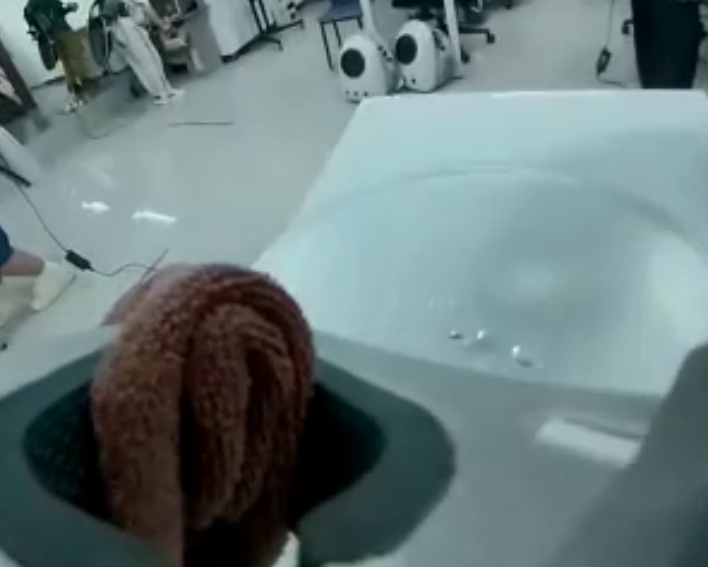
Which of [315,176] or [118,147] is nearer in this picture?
[315,176]

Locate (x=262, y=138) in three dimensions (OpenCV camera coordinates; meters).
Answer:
(-0.532, -0.892, 2.112)

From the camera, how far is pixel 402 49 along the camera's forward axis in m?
1.933

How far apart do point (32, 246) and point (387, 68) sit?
2491 millimetres

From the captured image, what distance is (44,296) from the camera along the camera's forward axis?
4.376 ft

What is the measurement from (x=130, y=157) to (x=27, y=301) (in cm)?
137.4

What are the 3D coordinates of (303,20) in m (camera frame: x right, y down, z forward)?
(-0.385, -3.145, 3.700)

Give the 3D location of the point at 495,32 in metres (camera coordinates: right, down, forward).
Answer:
(1.246, -1.754, 2.483)

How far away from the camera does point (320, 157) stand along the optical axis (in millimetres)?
1887

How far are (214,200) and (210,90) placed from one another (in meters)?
1.754

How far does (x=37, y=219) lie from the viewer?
1.838 m

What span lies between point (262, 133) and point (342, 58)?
69.4 cm

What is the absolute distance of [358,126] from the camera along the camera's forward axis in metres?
0.309

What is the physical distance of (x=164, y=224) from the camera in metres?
1.680

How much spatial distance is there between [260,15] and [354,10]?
1.893 m

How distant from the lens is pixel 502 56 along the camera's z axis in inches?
88.19

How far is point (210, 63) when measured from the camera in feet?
10.549

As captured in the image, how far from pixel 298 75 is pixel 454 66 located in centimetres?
129.0

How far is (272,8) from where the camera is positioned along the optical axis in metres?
3.493
